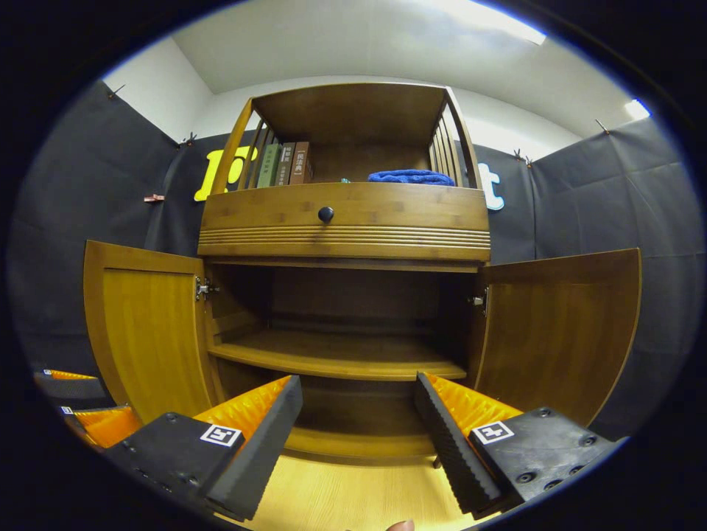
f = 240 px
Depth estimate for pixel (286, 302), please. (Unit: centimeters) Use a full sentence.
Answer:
Seen from the camera, pixel (286, 302) lies at a depth of 74.0 centimeters.
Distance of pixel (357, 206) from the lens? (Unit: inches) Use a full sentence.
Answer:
Measured from the camera, pixel (357, 206) is 15.0 inches away.
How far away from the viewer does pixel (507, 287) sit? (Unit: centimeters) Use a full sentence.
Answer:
From the lens, pixel (507, 287) is about 28.5 centimeters away.
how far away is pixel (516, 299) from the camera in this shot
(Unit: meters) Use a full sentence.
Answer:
The distance from the camera to pixel (516, 299) is 0.263 meters.
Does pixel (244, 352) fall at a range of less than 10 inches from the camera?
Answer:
no
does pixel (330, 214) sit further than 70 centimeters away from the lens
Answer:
no
